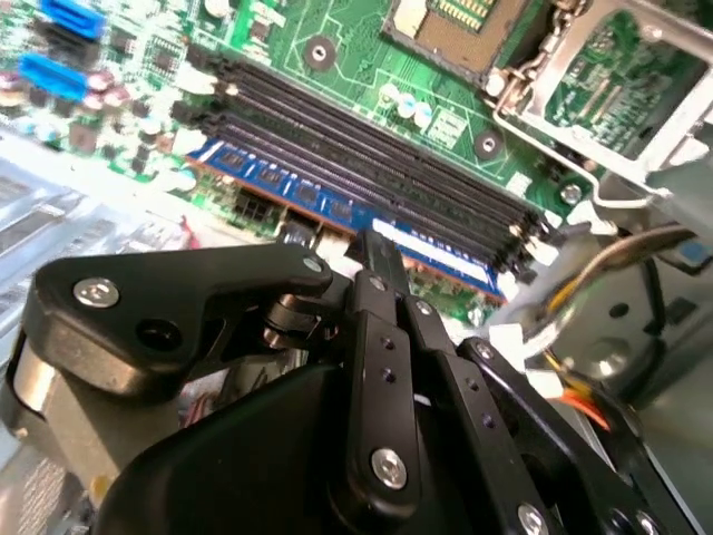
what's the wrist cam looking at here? A black robot gripper is reaching into an open computer case, with its fingertips by a blue memory module on a green motherboard.
Can you tell me which is farther away, the surface at (x=338, y=310) or the surface at (x=518, y=249)? Answer in a sentence. Of the pair the surface at (x=338, y=310) and the surface at (x=518, y=249), the one farther out is the surface at (x=518, y=249).
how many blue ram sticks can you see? Just one
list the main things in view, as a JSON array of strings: ["black gripper", "green motherboard", "blue RAM stick", "black memory slots", "blue connectors", "metal CPU socket frame", "cables", "metal computer case"]
Compute the depth of the ram seen at (x=334, y=204) in camera coordinates. Answer in a sentence. The ram seen at (x=334, y=204) sits 17.5 centimetres from the camera.
